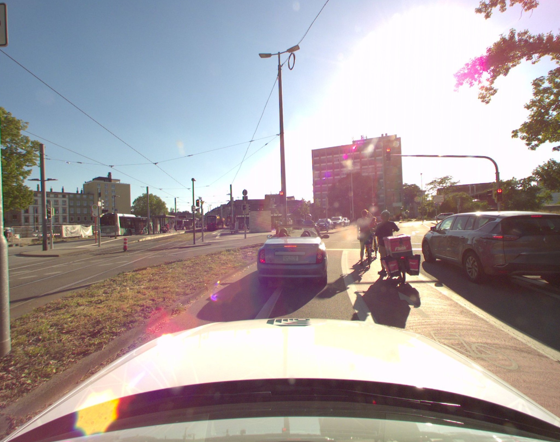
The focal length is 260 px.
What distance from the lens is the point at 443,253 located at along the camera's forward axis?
764cm

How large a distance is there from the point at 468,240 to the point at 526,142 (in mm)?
9029

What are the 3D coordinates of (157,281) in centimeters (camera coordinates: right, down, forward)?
(-290, 142, 632)

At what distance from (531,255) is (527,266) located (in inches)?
10.5

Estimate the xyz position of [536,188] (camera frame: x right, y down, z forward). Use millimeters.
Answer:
(70297, -8920, 71055)

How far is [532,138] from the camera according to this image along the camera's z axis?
11.1 metres

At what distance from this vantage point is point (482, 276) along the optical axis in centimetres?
582

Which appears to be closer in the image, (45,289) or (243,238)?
(45,289)

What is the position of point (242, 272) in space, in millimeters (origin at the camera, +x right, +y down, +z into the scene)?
(-1112, 1487, 7779)

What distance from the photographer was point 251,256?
10284 mm

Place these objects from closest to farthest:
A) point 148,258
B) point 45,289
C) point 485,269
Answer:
point 485,269 < point 45,289 < point 148,258

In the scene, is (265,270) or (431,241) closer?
(265,270)

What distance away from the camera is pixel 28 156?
4325 cm

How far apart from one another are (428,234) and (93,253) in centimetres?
1785

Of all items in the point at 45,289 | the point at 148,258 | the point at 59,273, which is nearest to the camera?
the point at 45,289

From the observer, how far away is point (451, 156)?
54.4 feet

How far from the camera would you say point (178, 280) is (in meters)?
6.48

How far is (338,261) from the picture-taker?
9.30 m

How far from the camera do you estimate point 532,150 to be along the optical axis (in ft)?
36.3

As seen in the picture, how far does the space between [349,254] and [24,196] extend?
50.7 metres

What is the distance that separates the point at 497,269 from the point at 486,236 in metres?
0.76

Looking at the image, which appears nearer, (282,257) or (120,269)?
(282,257)

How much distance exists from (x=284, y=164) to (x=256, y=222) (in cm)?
1885
